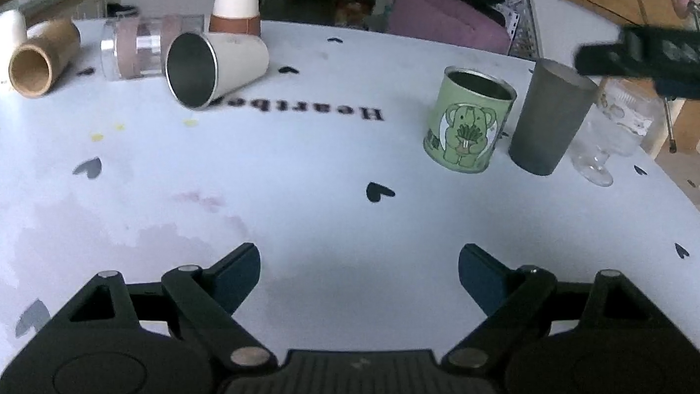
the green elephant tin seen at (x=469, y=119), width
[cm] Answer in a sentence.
A gripper closing on the green elephant tin seen at (x=469, y=119) needs an opening of about 7 centimeters.
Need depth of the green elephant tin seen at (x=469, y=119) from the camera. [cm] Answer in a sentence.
From where the picture was taken, the green elephant tin seen at (x=469, y=119) is about 31 centimeters away.
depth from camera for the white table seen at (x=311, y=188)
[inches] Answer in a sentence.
Seen from the camera, the white table seen at (x=311, y=188) lies at a depth of 11 inches.
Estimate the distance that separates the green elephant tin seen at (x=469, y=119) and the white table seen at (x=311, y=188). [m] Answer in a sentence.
The real-world distance between the green elephant tin seen at (x=469, y=119) and the white table seen at (x=311, y=188) is approximately 0.15 meters.
